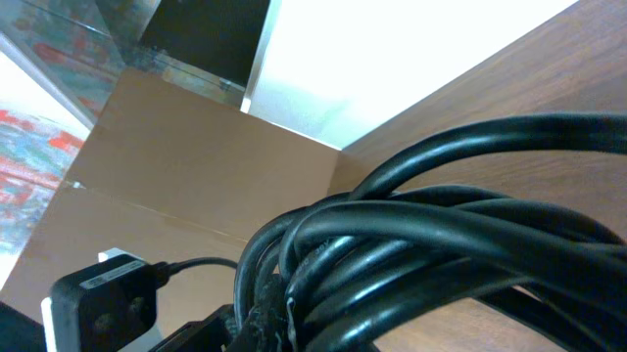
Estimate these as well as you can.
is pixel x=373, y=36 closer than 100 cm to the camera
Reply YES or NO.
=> YES.
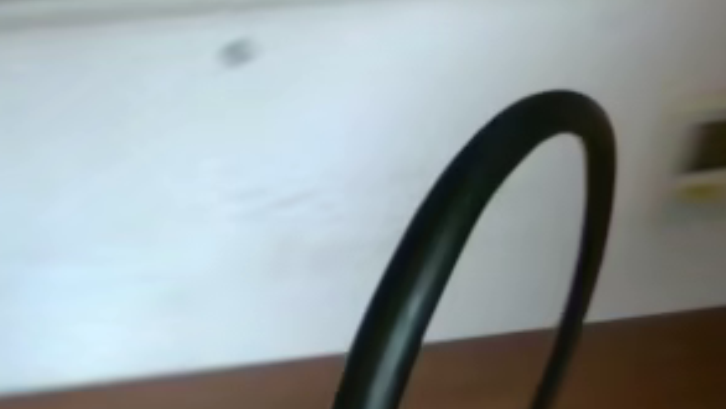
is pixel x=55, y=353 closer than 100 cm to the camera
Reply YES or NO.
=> YES.
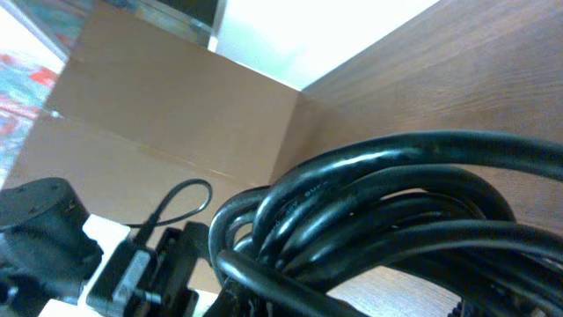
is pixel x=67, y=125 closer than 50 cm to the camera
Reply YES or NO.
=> NO.
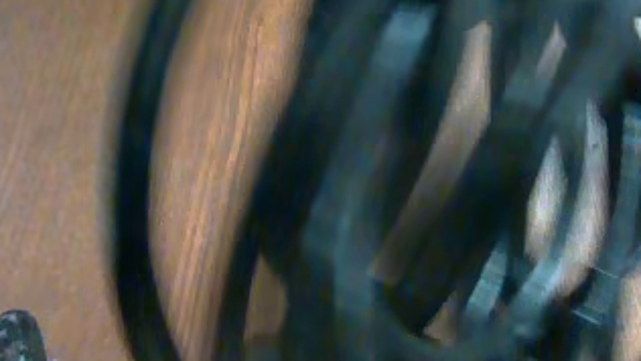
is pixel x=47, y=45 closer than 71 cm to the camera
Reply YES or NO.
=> YES.
